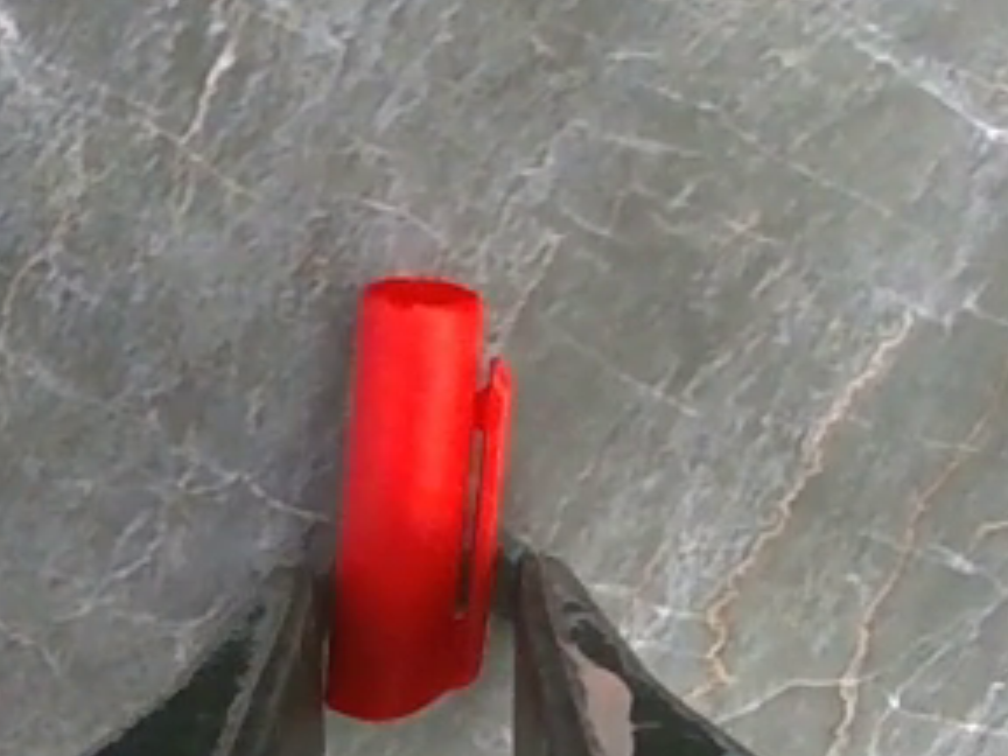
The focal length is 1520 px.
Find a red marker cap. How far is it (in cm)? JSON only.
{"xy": [414, 491], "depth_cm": 13.9}
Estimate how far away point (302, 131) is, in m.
0.137
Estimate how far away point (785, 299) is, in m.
0.142
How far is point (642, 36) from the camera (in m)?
0.134
